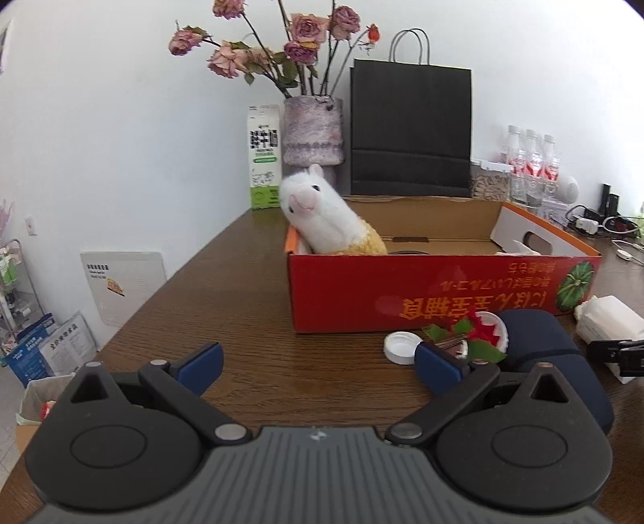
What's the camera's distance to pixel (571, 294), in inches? It's 9.1 in away.
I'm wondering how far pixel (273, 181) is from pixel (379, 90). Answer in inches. I'd say 11.9 in.
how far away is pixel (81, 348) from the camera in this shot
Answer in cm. Pixel (81, 348) sits about 99.9 cm away.
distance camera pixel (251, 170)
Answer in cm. It's roughly 62.1 cm from the lens.
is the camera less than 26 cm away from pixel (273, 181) No.
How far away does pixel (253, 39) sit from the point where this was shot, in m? I'd estimate 0.570 m.
